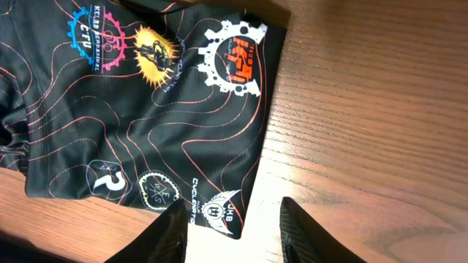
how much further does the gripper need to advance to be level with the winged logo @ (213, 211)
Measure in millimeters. 79
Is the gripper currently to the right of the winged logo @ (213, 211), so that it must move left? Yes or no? Yes.
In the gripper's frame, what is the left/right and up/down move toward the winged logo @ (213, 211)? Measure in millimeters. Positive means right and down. (-15, 72)
